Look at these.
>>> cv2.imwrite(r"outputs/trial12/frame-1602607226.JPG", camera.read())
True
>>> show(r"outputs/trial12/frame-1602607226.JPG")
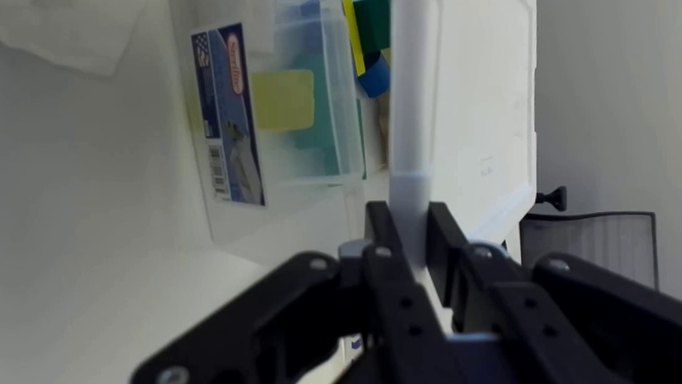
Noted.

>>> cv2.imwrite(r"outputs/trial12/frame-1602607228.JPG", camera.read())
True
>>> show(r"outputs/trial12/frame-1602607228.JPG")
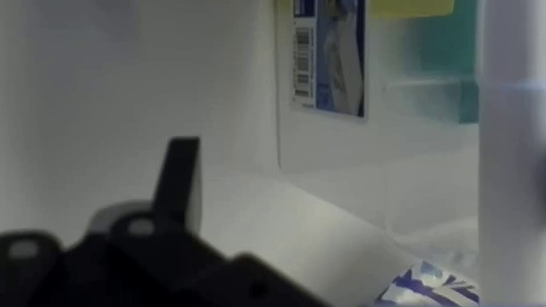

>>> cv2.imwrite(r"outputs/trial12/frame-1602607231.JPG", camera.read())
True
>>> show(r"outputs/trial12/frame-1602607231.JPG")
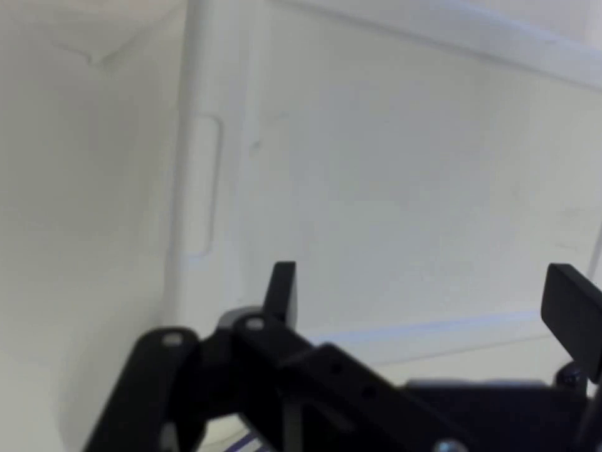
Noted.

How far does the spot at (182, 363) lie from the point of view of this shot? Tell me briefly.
That's 4.0 in.
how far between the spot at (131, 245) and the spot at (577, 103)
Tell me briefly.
roughly 17.6 in
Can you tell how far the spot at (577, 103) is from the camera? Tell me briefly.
18.1 in, roughly.
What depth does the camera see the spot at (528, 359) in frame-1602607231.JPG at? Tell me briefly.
Looks like 22.5 in.
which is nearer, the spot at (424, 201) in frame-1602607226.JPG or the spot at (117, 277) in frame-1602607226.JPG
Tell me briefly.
The spot at (424, 201) in frame-1602607226.JPG is closer.
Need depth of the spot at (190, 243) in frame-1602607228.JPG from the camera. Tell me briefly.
4.4 in, roughly.
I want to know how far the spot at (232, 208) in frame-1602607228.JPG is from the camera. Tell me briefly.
The camera is 9.9 in from the spot at (232, 208) in frame-1602607228.JPG.
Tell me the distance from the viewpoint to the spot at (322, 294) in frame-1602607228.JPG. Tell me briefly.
I'd say 11.4 in.
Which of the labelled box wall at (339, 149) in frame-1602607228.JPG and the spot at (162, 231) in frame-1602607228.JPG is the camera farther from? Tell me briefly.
The labelled box wall at (339, 149) in frame-1602607228.JPG.
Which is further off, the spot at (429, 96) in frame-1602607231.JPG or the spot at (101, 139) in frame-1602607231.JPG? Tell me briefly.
The spot at (429, 96) in frame-1602607231.JPG, by depth.
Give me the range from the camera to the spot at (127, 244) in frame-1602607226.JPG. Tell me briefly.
Roughly 8.4 in.
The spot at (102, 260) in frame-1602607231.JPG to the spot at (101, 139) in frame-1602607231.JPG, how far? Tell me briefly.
They're about 3.0 in apart.
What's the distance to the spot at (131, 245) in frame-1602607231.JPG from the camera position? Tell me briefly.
The camera is 12.2 in from the spot at (131, 245) in frame-1602607231.JPG.
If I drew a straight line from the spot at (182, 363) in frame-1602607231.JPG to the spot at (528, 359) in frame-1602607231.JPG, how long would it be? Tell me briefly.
About 23.0 in, straight-line.
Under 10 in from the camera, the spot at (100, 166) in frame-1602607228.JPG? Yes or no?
yes
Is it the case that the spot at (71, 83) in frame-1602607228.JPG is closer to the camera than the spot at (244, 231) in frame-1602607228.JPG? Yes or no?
yes
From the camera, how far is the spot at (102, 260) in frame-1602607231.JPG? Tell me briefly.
Roughly 12.0 in.
